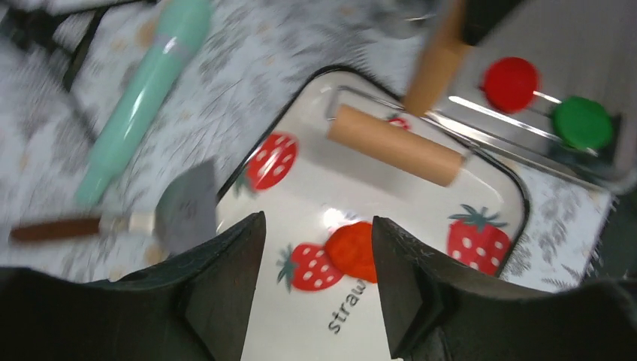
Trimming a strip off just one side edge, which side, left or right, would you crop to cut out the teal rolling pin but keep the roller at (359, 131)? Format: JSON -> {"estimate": "left"}
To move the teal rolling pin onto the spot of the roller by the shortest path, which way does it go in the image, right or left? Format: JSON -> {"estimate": "right"}
